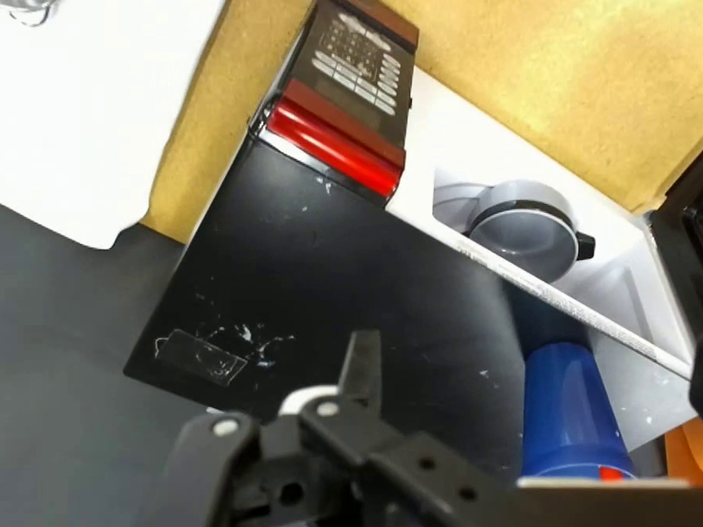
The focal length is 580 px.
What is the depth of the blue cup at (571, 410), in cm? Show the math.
True size ≈ 6.7 cm
Opposite edges: (524, 410), (612, 410)
Size in the image = 612 - 524 = 88 px
Depth = focal length × true size / size in the image = 580 × 6.7 / 88 = 44.2 cm
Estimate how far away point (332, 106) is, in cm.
39.4
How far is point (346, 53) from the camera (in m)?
0.459
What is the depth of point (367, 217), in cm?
41.5
